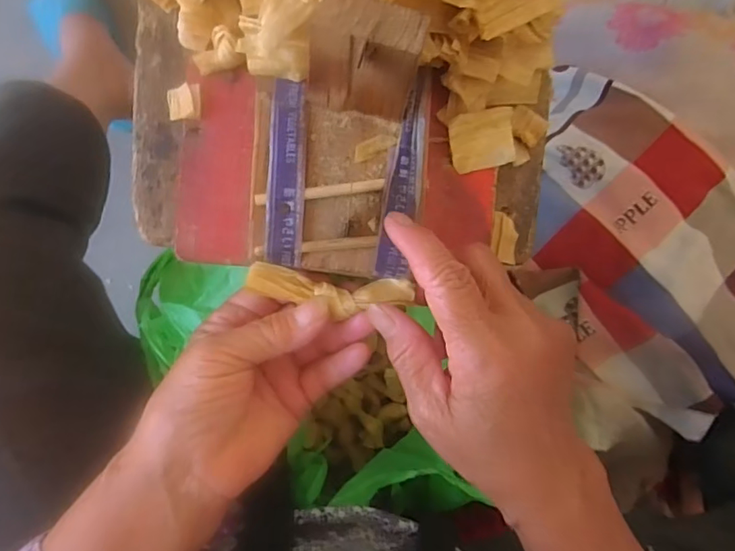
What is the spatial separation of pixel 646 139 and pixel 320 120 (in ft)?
1.40

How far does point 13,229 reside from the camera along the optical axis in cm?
36.4

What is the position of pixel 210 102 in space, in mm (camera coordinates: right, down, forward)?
(-82, -91, 276)

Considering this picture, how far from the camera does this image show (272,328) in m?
0.26

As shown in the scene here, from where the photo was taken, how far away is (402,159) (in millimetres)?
259

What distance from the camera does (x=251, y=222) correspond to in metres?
0.26

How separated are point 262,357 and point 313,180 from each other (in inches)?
3.58

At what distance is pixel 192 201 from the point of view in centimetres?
27.9

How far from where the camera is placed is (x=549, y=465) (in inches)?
9.38

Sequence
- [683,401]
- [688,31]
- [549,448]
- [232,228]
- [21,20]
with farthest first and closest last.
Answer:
[21,20], [688,31], [683,401], [232,228], [549,448]

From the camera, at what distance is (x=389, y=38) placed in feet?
0.63

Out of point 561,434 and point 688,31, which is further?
point 688,31

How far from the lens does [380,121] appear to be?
263 millimetres

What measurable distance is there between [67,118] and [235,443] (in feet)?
1.15

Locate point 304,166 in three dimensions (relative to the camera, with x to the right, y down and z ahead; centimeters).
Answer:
(-3.1, -5.4, 25.8)

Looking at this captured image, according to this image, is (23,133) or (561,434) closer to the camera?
(561,434)

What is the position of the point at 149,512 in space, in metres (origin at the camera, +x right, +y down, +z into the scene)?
(-0.102, 0.111, 0.246)

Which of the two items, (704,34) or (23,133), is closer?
(23,133)

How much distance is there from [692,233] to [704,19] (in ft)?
0.97

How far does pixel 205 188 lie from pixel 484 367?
0.559ft

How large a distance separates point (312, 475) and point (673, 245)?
1.342 feet

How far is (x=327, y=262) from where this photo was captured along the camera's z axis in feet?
0.87

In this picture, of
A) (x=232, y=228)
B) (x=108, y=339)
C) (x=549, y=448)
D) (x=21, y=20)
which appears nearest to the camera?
(x=549, y=448)
